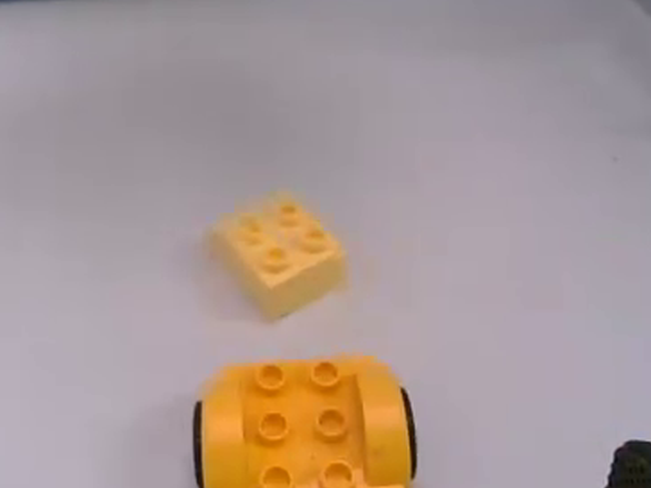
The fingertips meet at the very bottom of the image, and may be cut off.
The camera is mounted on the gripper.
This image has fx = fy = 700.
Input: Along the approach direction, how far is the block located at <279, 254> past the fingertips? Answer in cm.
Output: 15.1 centimeters
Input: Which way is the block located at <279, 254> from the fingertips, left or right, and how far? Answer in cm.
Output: Right by 0.5 centimeters
